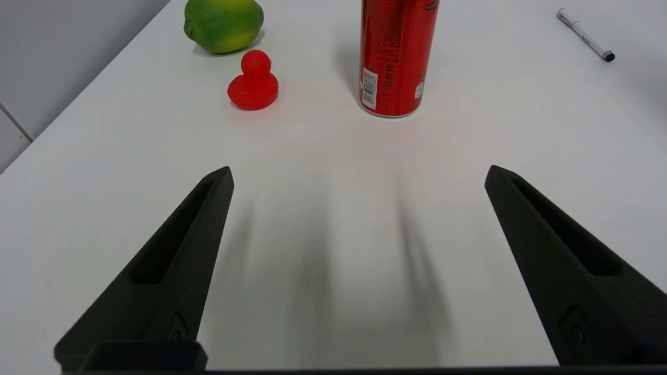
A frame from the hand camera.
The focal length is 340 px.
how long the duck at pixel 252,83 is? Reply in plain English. End to end, the duck at pixel 252,83 spans about 51 millimeters.
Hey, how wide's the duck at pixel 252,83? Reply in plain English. The breadth of the duck at pixel 252,83 is about 35 millimeters.
